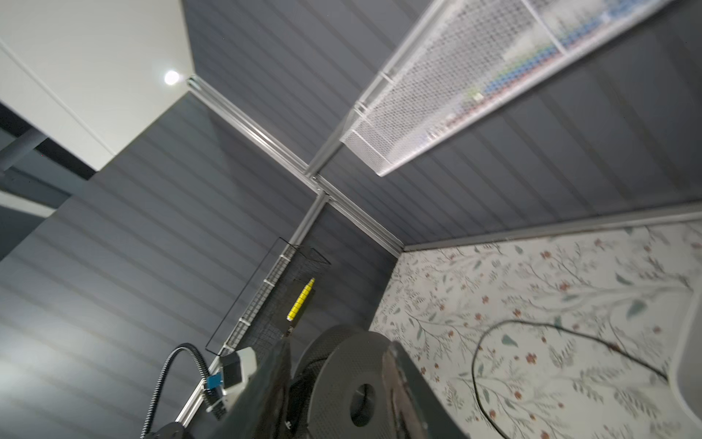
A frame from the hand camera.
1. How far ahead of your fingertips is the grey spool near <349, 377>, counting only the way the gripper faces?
16.4 cm from the fingertips.
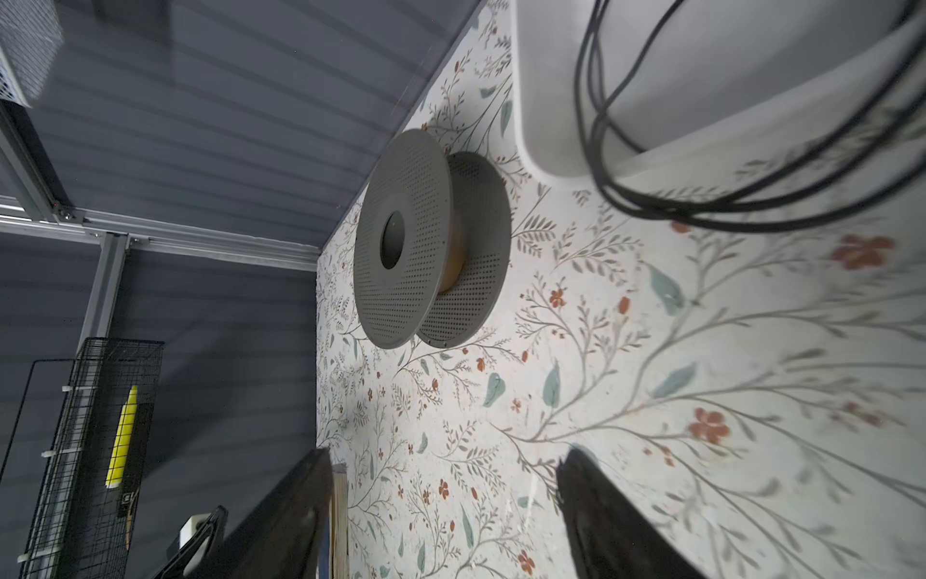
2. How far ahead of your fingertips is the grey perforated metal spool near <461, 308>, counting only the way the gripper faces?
21.7 cm from the fingertips.
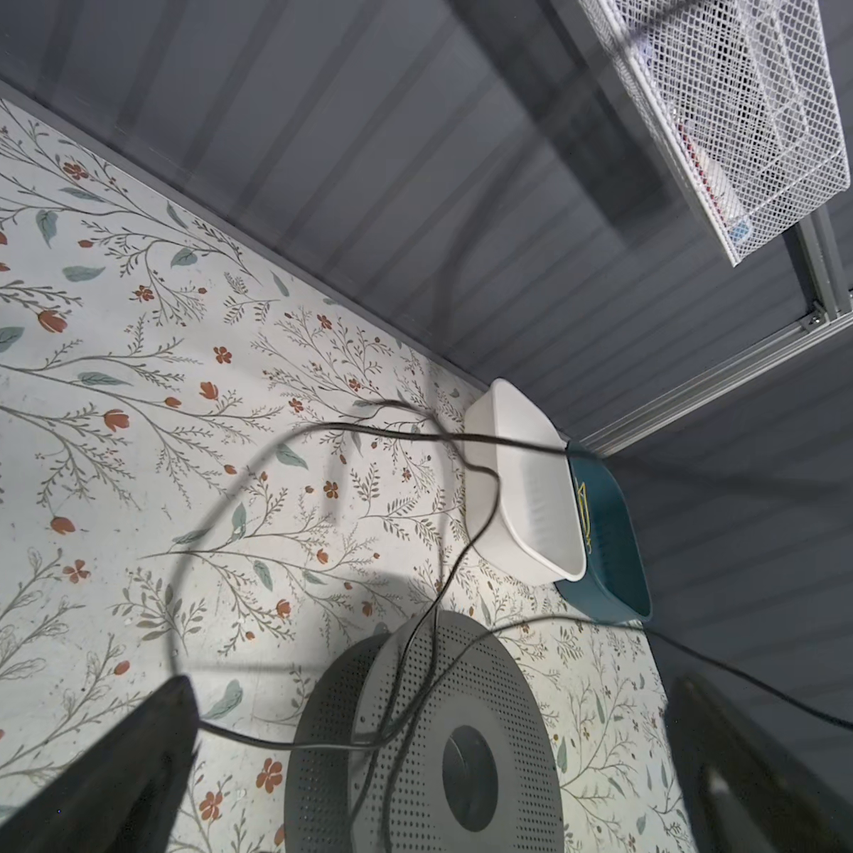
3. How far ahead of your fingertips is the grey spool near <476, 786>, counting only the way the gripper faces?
12.5 cm from the fingertips.
